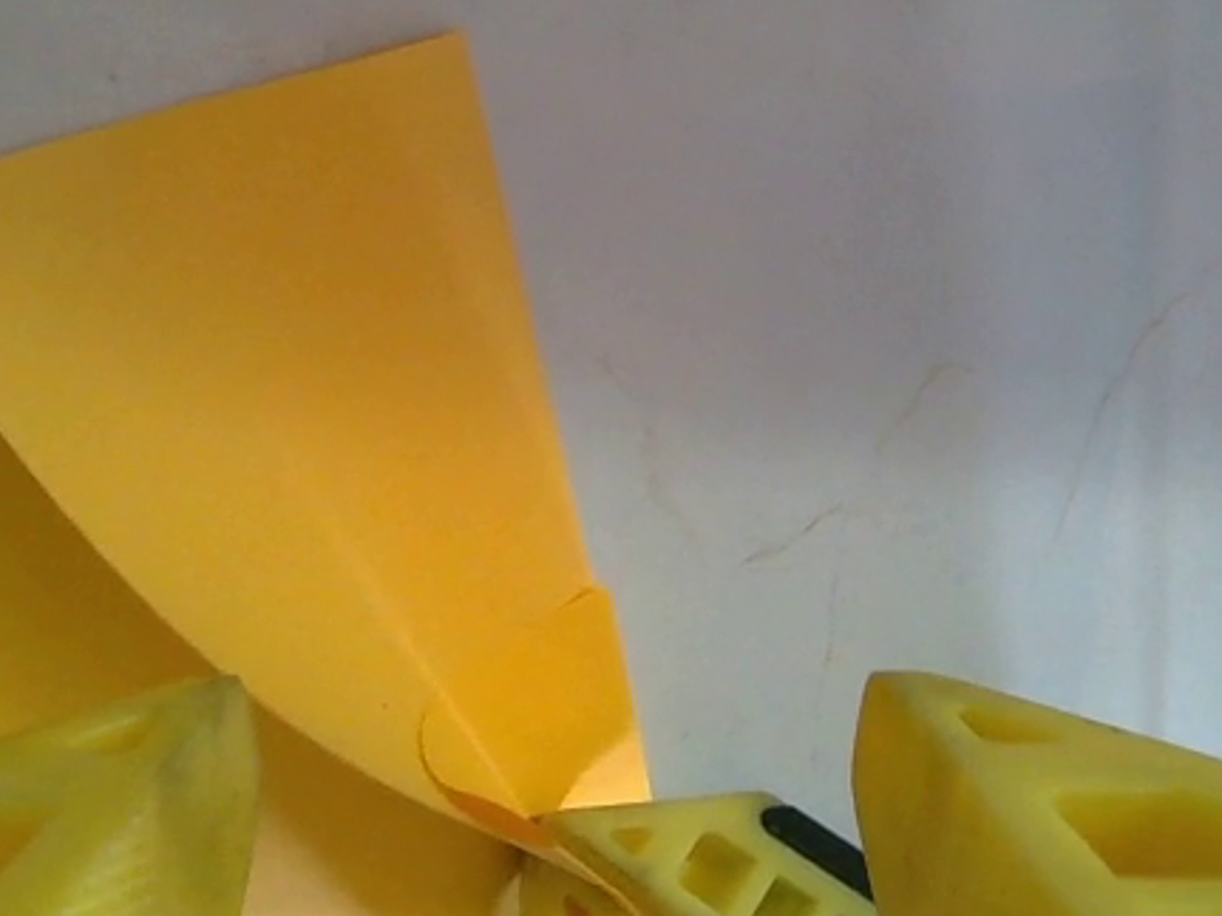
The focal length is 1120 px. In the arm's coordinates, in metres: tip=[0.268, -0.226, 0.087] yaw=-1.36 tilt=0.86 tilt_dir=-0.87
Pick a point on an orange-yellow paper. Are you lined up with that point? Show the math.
Orange-yellow paper: pixel (174, 389)
Going straight down, the gripper lands at: (163, 561)
Offset right in the image ≈ 0.003 m
Offset up in the image ≈ 0.022 m
Image right, in the arm's axes = (cos(yaw), sin(yaw)) = (cos(-1.36), sin(-1.36)) = (0.209, -0.978)
Image up, in the arm's axes = (-sin(yaw), cos(yaw)) = (0.978, 0.209)
Move = offset right * image right + offset up * image up = 0.003 * (0.209, -0.978) + 0.022 * (0.978, 0.209) = (0.022, 0.002) m
New position = tip + move = (0.268, -0.226) + (0.022, 0.002) = (0.290, -0.224) m
Distance to move = sqrt(0.022^2 + 0.002^2) = 0.022 m
Lined up (within 0.02 m)? 0.022 >= 0.02, so no
